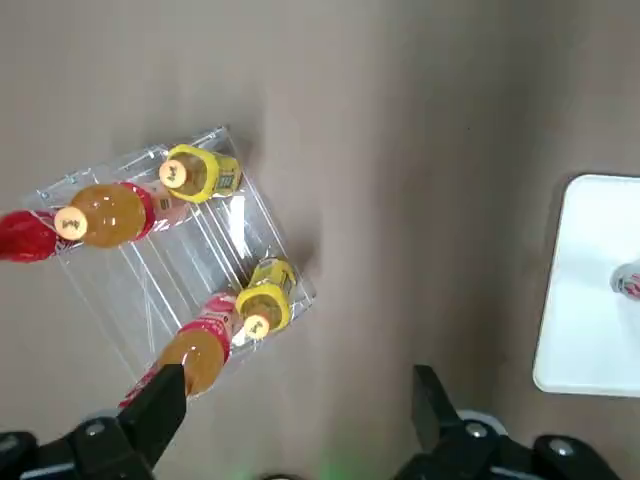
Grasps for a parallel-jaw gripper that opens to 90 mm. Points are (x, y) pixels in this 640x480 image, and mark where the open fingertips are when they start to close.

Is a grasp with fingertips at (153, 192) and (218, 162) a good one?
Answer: Yes

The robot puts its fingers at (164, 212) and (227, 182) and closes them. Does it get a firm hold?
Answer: No

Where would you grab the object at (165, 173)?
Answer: [[176, 139], [186, 208]]

